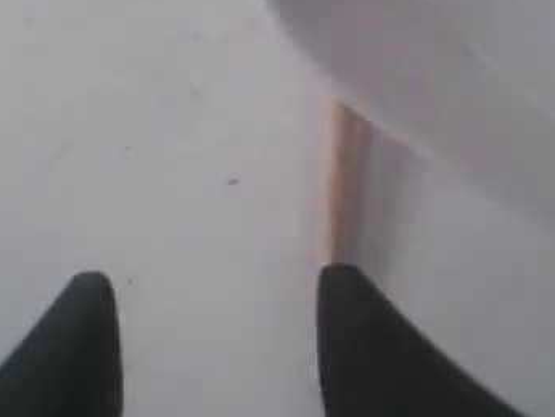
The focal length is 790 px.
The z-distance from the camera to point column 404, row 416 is 8.8 centimetres.
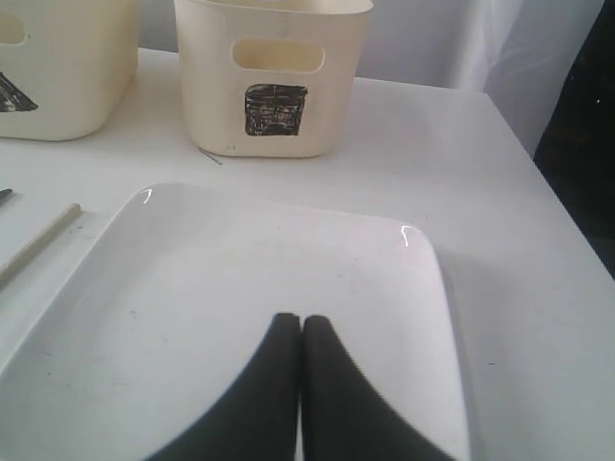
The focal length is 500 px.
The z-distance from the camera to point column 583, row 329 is 35.5 centimetres.
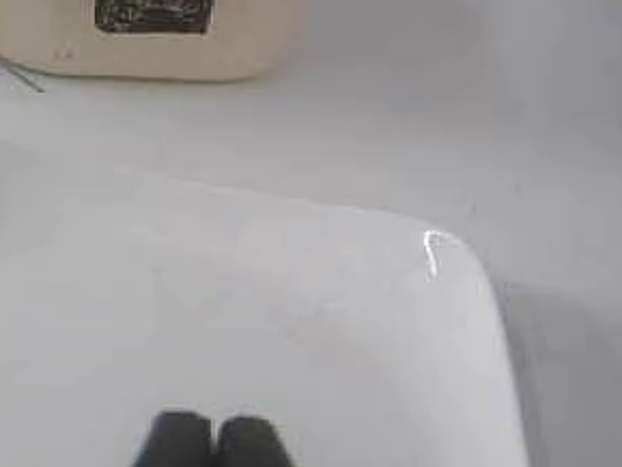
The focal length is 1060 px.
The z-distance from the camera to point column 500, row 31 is 61.9 centimetres.
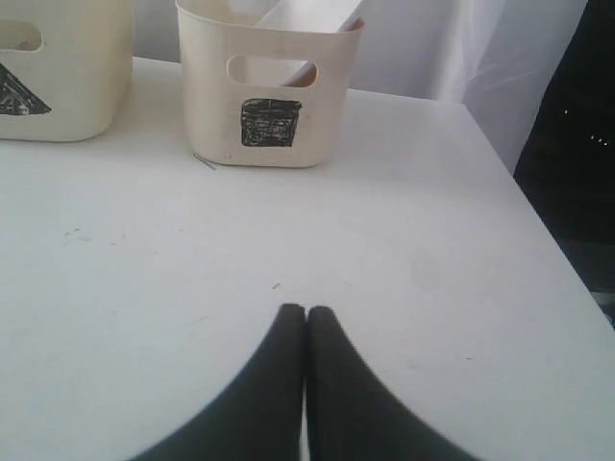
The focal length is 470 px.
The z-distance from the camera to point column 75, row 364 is 28.3 centimetres.
